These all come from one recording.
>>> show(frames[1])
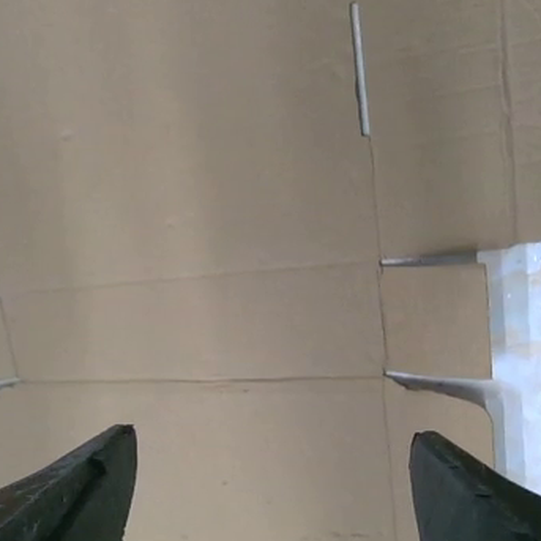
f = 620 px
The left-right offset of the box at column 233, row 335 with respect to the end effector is 1 inch to the left.
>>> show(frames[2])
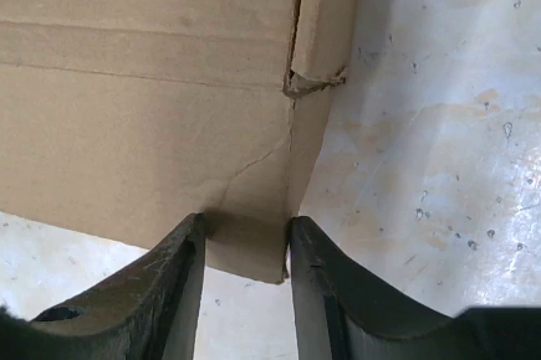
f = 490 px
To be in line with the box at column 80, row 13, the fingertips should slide 2 inches to the left.
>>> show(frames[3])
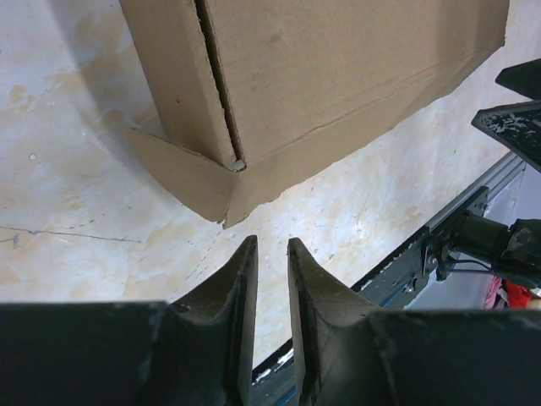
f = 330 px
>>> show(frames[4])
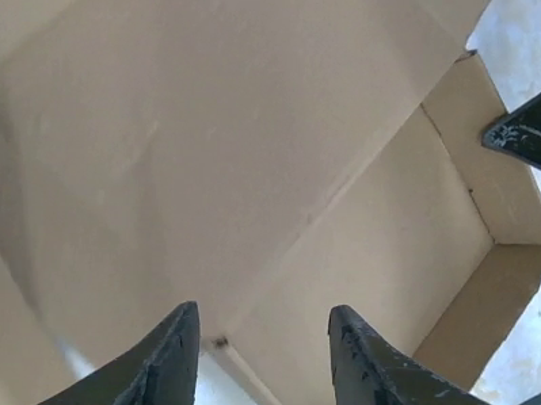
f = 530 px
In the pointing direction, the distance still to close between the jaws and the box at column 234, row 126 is 6 inches.
